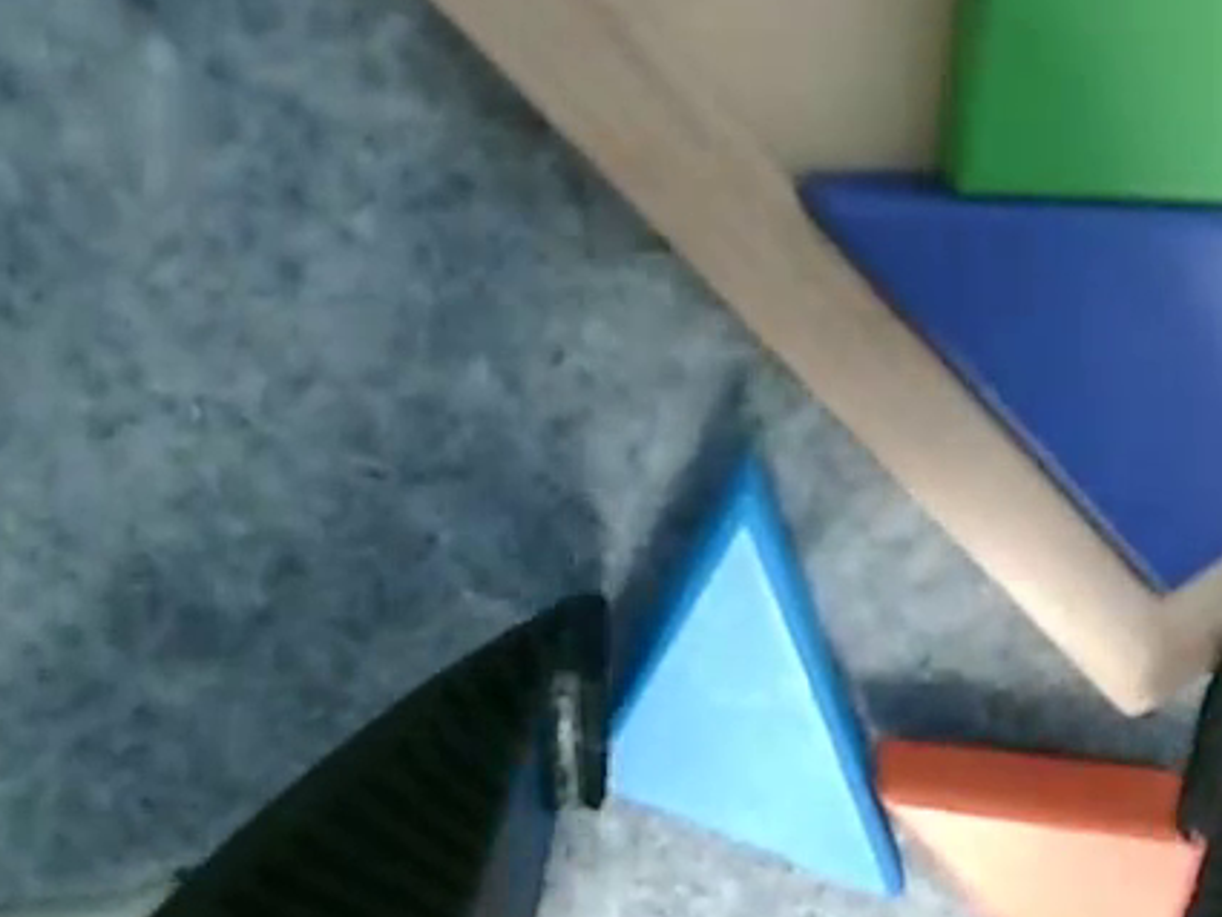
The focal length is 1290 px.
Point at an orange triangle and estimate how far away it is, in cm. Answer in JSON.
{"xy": [1068, 855], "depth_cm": 12.2}
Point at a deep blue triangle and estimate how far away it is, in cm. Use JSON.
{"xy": [1197, 366], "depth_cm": 10.2}
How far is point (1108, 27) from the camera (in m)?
0.091
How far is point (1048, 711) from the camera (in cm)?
12.7
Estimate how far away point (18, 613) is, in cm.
12.4
